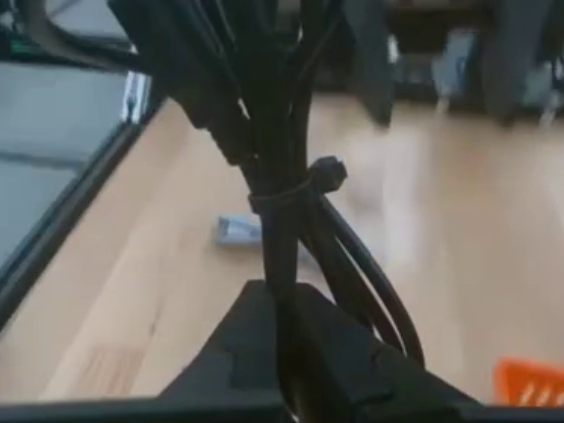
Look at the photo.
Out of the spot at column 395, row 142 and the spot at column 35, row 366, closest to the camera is the spot at column 35, row 366.
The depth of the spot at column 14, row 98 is 208 centimeters.
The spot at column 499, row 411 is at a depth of 4 centimeters.
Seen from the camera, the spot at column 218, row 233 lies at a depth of 36 centimeters.
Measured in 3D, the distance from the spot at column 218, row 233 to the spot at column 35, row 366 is 15 centimeters.
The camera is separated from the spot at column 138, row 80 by 50 centimeters.
